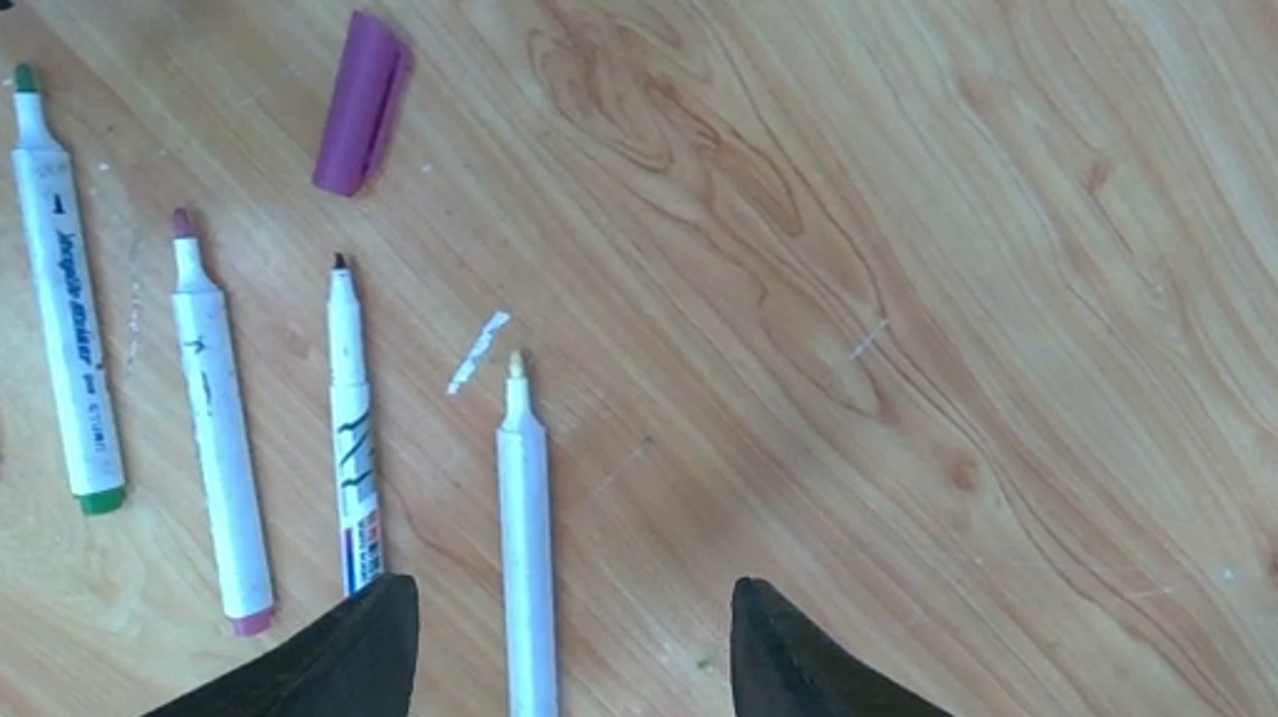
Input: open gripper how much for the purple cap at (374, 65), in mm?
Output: 15
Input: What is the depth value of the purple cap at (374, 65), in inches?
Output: 9.1
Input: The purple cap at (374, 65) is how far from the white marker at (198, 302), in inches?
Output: 2.9
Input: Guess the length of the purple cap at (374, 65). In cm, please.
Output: 4.1
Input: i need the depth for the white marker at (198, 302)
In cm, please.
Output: 24.2
